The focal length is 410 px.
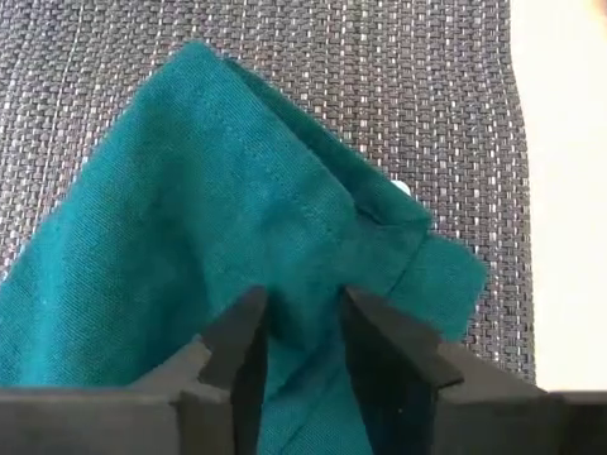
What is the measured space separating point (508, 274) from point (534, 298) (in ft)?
0.044

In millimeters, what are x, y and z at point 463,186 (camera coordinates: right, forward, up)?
(60, 160, 15)

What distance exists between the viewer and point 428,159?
0.531 ft

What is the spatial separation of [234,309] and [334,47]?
0.129 metres

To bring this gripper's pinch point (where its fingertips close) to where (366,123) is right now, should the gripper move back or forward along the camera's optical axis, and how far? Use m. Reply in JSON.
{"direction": "forward", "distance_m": 0.054}

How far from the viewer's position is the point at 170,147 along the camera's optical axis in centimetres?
12.7

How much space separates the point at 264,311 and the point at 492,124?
0.127 m

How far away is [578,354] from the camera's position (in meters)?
0.152

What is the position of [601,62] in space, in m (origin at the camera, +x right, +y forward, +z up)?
(0.124, 0.182, 0.069)

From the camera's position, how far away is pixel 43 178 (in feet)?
0.493

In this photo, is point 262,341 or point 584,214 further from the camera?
point 584,214

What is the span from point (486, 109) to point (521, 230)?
50 millimetres

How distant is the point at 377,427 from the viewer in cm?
8.2

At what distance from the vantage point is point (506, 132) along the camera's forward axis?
0.168 metres

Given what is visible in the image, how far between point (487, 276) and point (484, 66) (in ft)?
0.286

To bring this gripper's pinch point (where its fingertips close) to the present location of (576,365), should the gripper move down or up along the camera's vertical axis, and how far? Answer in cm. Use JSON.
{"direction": "down", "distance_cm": 2.8}

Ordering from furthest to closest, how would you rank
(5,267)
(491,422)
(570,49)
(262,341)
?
(570,49), (5,267), (262,341), (491,422)

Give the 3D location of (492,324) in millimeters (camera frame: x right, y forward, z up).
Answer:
(66, 148, -34)

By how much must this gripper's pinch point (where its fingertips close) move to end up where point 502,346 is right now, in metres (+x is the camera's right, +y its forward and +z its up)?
(0.068, 0.037, -0.021)

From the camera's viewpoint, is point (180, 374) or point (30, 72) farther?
point (30, 72)

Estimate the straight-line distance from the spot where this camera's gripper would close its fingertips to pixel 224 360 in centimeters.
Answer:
4.7

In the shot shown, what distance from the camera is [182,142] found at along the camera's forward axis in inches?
4.98

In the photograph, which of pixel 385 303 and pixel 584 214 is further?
pixel 584 214

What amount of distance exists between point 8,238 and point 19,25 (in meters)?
0.094

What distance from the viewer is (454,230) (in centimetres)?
15.5

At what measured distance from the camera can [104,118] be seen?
157 mm

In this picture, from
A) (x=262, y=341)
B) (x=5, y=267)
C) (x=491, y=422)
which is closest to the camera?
(x=491, y=422)
